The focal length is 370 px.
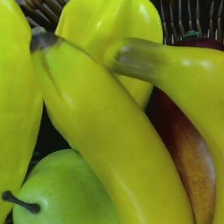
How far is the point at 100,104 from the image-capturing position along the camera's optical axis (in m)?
0.165

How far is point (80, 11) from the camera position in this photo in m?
0.209

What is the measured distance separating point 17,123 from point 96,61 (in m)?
0.071

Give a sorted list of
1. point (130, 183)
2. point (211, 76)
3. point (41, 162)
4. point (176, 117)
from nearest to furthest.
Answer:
point (211, 76) → point (130, 183) → point (176, 117) → point (41, 162)

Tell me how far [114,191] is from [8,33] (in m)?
0.101

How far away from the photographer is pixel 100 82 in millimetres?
164

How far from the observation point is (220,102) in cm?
15.2

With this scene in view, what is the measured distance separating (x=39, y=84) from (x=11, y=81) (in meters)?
0.046

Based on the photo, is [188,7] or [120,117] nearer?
[120,117]

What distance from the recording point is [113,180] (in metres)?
0.179

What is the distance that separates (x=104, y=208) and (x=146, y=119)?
0.204ft

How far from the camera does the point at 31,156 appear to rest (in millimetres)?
228

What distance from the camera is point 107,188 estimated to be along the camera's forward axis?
7.43 inches

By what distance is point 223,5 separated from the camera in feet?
0.769

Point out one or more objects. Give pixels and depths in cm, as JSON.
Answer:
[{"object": "yellow pepper", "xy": [110, 25], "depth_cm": 19.2}]

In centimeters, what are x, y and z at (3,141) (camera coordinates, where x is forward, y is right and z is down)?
(21.2, -5.9, 1.6)

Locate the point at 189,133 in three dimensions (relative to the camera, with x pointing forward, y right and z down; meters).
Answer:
(0.196, 0.042, 0.012)

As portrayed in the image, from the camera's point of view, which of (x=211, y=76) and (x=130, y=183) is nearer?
(x=211, y=76)
